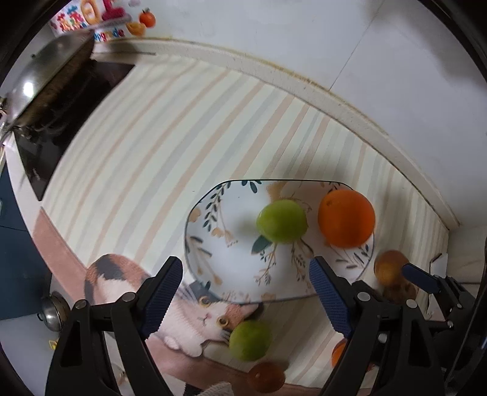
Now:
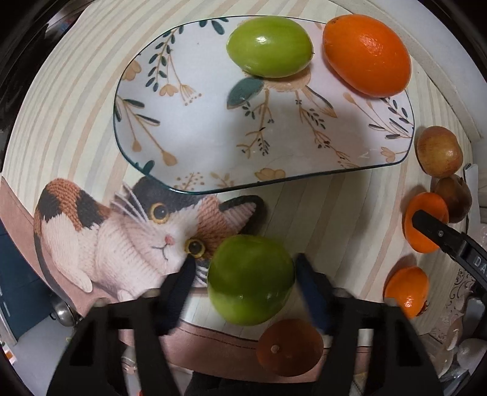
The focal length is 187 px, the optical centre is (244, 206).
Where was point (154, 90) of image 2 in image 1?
[208, 230]
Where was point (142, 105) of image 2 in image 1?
[201, 241]
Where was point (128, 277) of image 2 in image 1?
[176, 330]
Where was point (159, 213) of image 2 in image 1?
[205, 301]
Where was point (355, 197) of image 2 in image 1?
[316, 303]
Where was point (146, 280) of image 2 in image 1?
[188, 333]
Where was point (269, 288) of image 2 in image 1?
[260, 346]
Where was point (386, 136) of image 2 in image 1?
[346, 267]
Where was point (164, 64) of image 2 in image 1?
[215, 210]
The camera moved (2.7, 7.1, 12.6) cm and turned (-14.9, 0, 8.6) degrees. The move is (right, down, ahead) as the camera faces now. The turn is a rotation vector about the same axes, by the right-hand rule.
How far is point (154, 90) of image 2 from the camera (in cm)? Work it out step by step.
Same point in image 1: (208, 230)
Lens distortion: too large to triangulate
Depth ≈ 11.9 cm
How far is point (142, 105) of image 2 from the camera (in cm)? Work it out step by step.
Same point in image 1: (201, 241)
Lens distortion: too large to triangulate
Depth ≈ 11.6 cm
